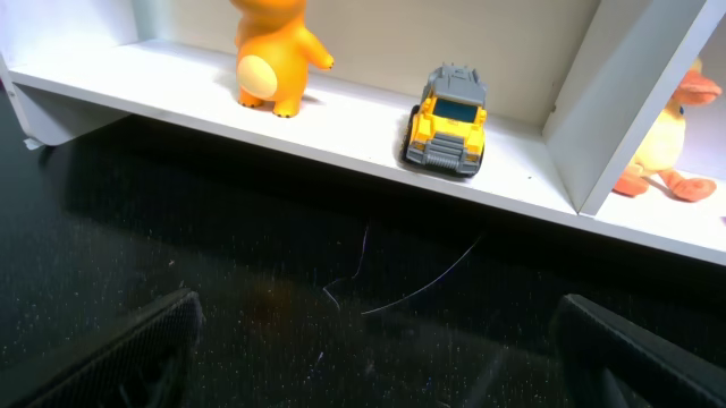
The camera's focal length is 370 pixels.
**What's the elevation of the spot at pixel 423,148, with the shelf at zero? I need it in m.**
About 0.027 meters.

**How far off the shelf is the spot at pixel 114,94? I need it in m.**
About 0.000 meters.

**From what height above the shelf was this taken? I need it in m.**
About 0.146 meters.

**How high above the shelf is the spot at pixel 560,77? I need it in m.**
About 0.057 meters.

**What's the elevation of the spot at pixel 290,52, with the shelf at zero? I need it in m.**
About 0.060 meters.

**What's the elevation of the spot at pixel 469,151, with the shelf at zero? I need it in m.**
About 0.033 meters.

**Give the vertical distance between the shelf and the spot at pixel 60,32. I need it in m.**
About 0.024 meters.

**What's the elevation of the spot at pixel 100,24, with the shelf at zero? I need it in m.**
About 0.025 meters.

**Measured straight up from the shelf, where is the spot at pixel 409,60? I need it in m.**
About 0.039 meters.

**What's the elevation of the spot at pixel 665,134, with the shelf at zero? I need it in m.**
About 0.050 meters.

